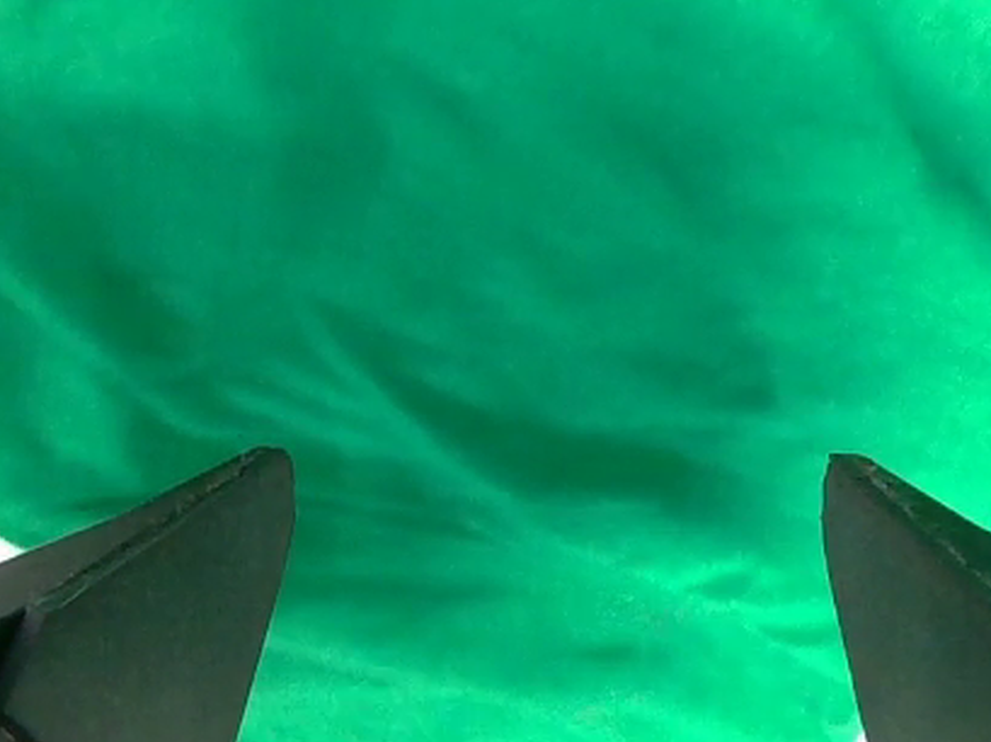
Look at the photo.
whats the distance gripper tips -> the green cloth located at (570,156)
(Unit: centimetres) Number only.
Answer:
4.9
